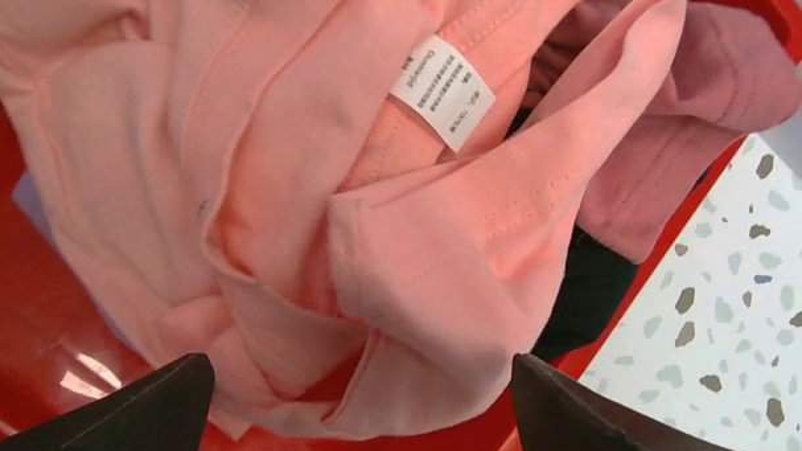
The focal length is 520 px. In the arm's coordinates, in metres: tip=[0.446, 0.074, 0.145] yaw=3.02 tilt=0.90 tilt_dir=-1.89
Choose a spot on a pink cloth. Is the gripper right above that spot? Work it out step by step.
Pink cloth: at (260, 214)
Spot straight below the gripper: (353, 361)
Offset right in the image ≈ -0.029 m
Offset up in the image ≈ 0.045 m
Image right, in the arm's axes = (cos(yaw), sin(yaw)) = (cos(3.02), sin(3.02)) = (-0.993, 0.121)
Image up, in the arm's axes = (-sin(yaw), cos(yaw)) = (-0.121, -0.993)
Move = offset right × image right + offset up × image up = -0.029 × (-0.993, 0.121) + 0.045 × (-0.121, -0.993) = (0.023, -0.048) m
New position = tip + move = (0.446, 0.074) + (0.023, -0.048) = (0.469, 0.026) m
Length of the move = √(0.023² + (-0.048)²) = 0.053 m
Lined up (within 0.02 m)? 0.053 ≥ 0.02, so no
